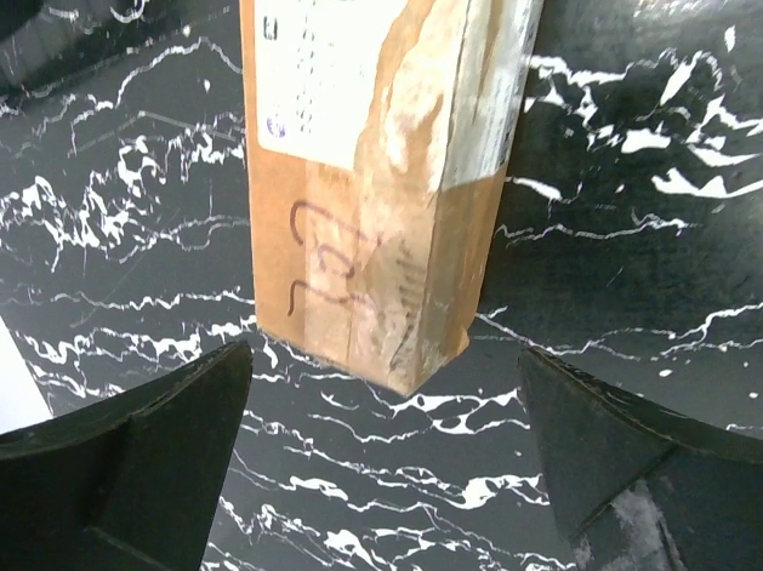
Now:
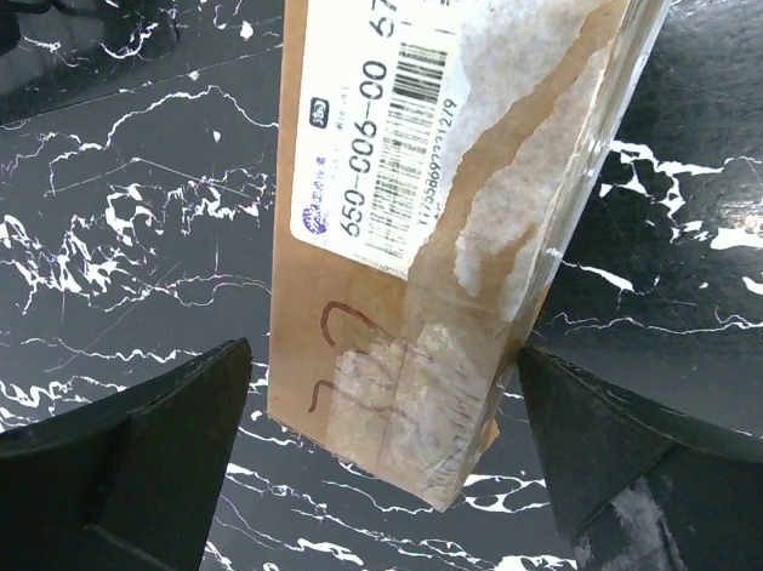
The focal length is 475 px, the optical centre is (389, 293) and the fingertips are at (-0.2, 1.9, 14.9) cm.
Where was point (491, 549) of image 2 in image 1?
[458, 473]
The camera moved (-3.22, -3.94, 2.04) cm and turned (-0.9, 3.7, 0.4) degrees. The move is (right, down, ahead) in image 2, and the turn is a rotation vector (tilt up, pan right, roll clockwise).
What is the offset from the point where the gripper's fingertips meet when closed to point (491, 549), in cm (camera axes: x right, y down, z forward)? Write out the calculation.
Same point in image 1: (458, 473)
Lens distortion: small
With the camera's turn undone = (458, 473) rotated by (0.9, -3.7, -0.4) degrees = (428, 463)
Parallax in y = 463 - 549 = -86 px
Pixels from centre = 463 - 293 = 170 px
Depth = (focal length * move down - pixels from centre * move ahead) / parallax = (475 * (-3.94) - 170 * 2.04) / (-86) = (-1871.5 - 346.8) / (-86) = -2218.3 / (-86) = 25.8 cm
Right of the camera: about 5.6 cm
Down from the camera: about 14.1 cm
Offset = (right, down, depth) - fingertips = (5.6, 14.1, 25.8) - (-0.2, 1.9, 14.9) = (5.8, 12.2, 10.9) cm
Between the fingers? no
